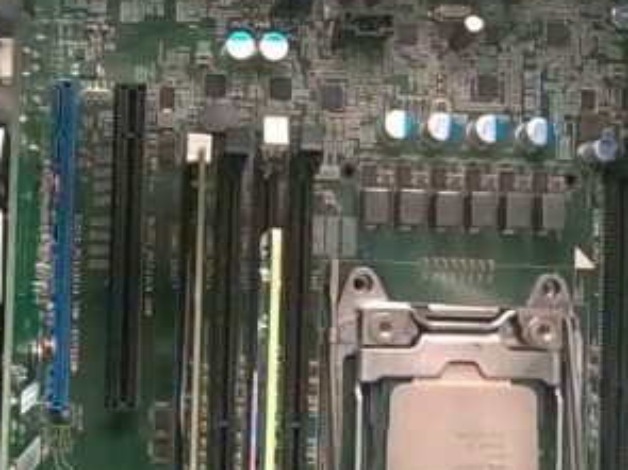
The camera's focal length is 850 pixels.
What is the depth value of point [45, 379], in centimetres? 20.4 centimetres
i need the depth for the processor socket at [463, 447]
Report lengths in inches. 9.5 inches
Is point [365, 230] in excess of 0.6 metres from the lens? nope
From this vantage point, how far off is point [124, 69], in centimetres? 23.9 centimetres
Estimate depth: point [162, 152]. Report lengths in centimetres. 23.9 centimetres
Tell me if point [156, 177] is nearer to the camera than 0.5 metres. yep
